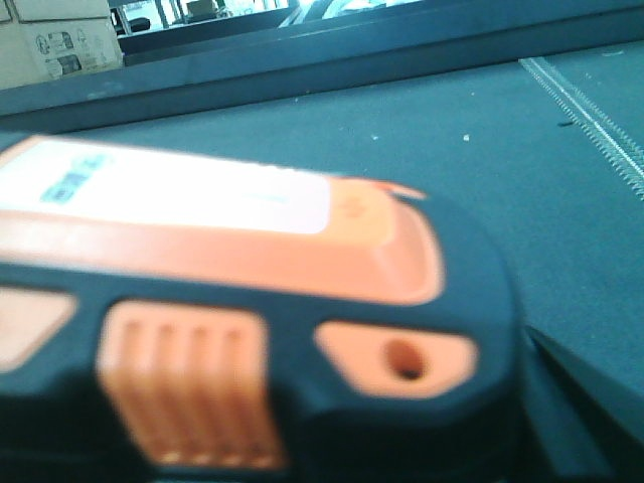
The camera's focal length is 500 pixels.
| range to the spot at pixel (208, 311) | 61 mm. |
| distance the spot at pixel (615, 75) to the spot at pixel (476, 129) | 179 mm. |
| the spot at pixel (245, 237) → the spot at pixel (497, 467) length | 47 mm. |
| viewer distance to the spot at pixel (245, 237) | 69 mm. |
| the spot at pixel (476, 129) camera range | 506 mm. |
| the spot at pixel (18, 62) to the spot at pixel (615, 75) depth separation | 220 mm. |
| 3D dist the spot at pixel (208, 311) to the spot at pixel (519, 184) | 387 mm. |
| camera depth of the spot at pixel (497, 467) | 69 mm. |
